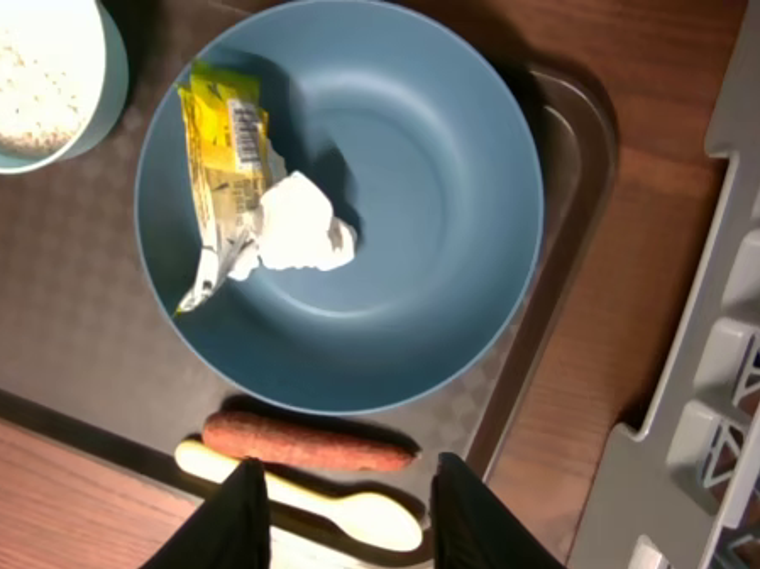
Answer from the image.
Query: For the fingertips to meet the dark blue plate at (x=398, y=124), what sideways, vertical and forward/back shift is required? (in mm)
Result: 31 to the right, then 35 up, then 240 forward
